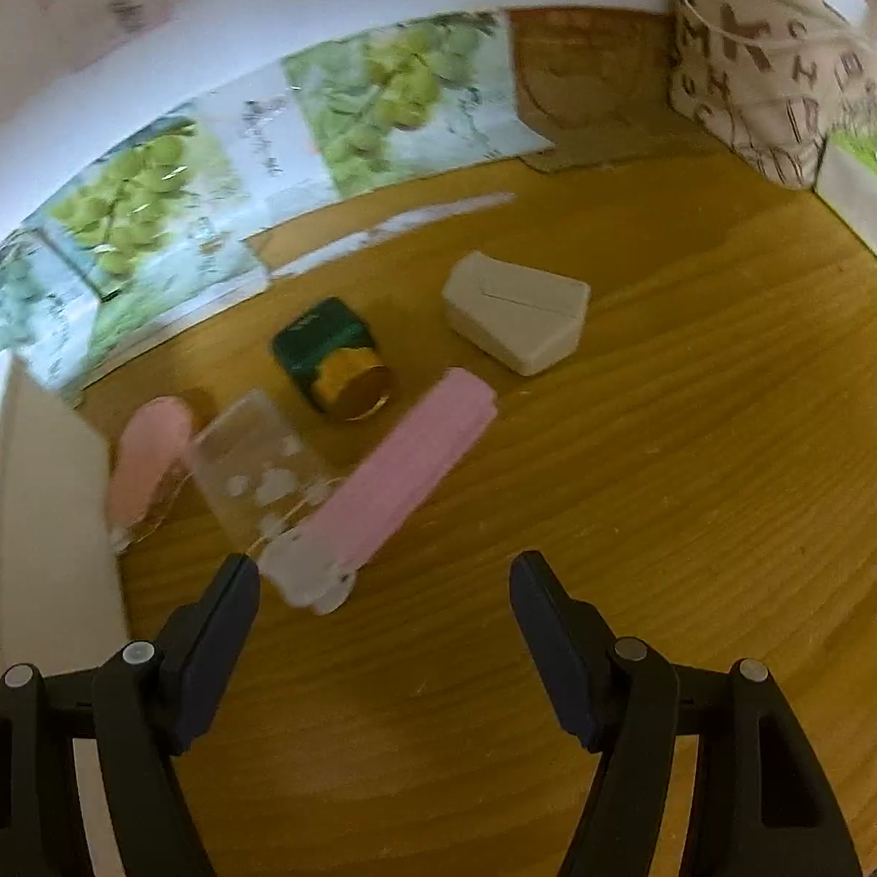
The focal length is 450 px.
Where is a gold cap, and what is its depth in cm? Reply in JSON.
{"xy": [352, 384], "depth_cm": 17.6}
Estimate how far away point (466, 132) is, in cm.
28.5
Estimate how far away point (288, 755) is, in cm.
14.3
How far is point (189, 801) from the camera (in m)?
0.138
